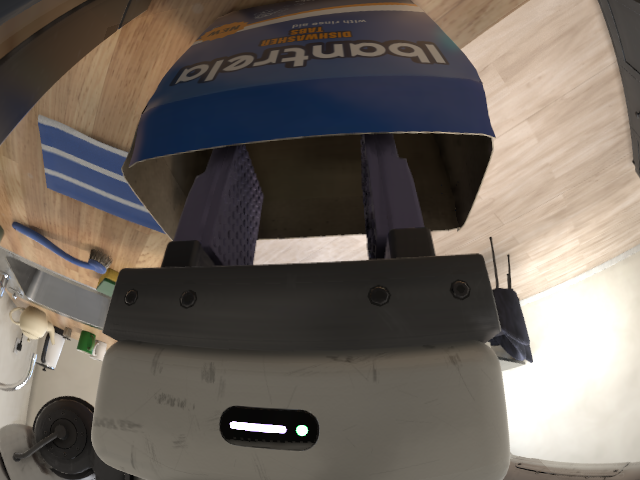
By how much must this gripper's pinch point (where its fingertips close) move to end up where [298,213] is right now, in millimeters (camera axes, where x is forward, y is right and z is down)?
(29, -5, 19)

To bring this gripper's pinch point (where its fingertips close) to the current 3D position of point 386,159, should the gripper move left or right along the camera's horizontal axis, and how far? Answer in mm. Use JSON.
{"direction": "right", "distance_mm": 26}

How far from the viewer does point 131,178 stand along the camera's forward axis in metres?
0.111

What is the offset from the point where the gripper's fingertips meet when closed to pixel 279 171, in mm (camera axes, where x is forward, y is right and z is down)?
(53, -18, -8)

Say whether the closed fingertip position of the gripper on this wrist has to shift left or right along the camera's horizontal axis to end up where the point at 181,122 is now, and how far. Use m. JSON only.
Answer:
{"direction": "left", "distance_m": 0.047}

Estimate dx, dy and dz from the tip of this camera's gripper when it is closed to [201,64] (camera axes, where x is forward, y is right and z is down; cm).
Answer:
(0.3, -5.3, -5.4)

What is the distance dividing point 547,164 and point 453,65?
72.74 inches

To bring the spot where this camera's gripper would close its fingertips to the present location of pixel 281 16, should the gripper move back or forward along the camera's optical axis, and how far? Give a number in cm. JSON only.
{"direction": "forward", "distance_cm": 3.3}

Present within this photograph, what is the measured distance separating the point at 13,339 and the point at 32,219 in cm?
124.4

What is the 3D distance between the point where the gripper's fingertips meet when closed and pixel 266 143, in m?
0.082

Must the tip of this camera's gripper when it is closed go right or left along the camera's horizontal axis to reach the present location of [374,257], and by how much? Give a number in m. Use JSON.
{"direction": "right", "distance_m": 0.022}

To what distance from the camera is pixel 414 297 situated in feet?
0.205

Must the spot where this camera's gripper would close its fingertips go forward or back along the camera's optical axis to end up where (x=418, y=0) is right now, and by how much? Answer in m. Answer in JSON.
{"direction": "forward", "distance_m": 0.057}

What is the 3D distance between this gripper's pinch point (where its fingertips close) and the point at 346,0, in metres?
0.145

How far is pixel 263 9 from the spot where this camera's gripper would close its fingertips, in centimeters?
14.8

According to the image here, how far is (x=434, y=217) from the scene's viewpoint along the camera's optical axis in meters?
0.144

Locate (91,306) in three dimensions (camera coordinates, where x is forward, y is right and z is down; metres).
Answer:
(1.012, -0.918, 0.267)

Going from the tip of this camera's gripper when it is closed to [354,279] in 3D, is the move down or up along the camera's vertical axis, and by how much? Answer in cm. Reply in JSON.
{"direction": "down", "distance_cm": 4.1}

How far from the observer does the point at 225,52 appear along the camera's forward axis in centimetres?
13.4

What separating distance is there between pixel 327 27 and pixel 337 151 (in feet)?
0.244
